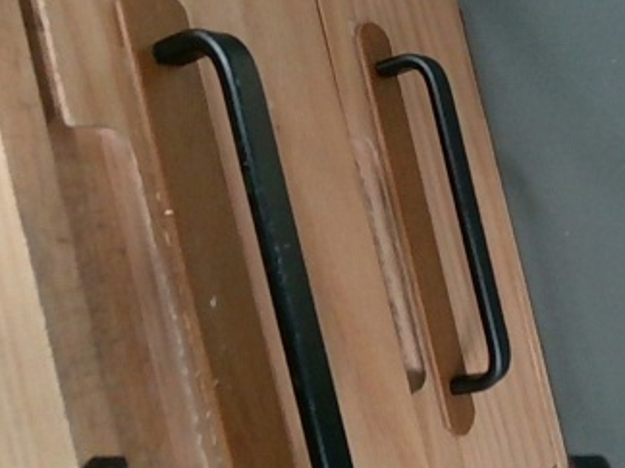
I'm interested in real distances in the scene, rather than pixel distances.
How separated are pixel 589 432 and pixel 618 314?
8.1 centimetres

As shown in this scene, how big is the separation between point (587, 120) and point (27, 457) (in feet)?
1.165

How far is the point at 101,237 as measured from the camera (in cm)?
22.3

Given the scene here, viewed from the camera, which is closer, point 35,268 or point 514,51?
point 35,268

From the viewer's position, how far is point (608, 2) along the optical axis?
1.372 feet

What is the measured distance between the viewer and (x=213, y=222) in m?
0.251

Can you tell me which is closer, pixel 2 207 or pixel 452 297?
pixel 2 207

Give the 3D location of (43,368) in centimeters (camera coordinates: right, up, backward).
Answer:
(-7.1, -3.6, -20.6)

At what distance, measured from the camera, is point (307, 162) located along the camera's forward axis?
308 mm

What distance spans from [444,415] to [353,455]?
78 millimetres

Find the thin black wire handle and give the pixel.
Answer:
(278, 293)

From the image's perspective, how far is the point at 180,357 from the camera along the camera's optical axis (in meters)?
0.235

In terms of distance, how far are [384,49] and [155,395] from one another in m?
0.226

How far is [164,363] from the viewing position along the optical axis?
231mm

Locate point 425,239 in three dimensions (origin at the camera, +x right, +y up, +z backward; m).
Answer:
(0.057, -0.003, -0.373)

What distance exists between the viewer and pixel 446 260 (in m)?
0.388

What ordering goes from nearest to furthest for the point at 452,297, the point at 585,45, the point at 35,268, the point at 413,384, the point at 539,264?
the point at 35,268, the point at 413,384, the point at 452,297, the point at 585,45, the point at 539,264

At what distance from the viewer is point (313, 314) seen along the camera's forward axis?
9.33 inches
